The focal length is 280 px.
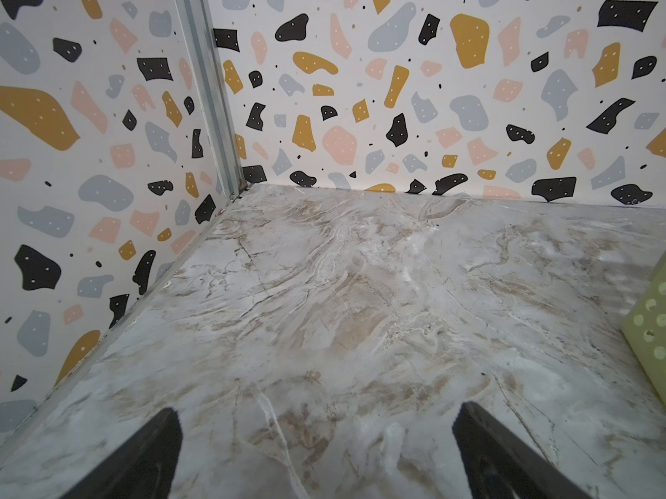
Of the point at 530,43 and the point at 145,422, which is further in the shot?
the point at 530,43

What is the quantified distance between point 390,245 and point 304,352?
17.2 cm

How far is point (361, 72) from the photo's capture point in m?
0.415

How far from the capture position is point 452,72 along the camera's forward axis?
398 millimetres

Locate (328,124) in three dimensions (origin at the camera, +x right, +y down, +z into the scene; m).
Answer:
(-0.009, -0.186, 0.461)

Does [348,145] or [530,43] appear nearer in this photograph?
[530,43]

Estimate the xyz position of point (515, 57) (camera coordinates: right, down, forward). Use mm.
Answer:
(228, -225, 379)

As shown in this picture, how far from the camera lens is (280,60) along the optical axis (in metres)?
0.424

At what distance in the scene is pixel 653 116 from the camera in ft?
1.275

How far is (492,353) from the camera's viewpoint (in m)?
0.235

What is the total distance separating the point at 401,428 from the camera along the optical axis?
0.629 feet

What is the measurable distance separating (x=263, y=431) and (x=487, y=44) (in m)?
0.471

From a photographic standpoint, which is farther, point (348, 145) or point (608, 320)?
point (348, 145)

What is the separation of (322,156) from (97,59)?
12.00 inches

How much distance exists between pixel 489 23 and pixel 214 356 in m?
0.468

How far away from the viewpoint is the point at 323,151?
1.600ft

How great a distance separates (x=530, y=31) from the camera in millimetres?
365

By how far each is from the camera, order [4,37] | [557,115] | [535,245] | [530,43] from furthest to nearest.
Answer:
[557,115], [530,43], [535,245], [4,37]

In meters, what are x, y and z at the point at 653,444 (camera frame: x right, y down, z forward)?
(0.203, 0.115, 0.186)

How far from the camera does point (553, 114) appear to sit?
0.406m

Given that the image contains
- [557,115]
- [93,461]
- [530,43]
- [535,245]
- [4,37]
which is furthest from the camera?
[557,115]

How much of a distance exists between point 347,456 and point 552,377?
0.166 m
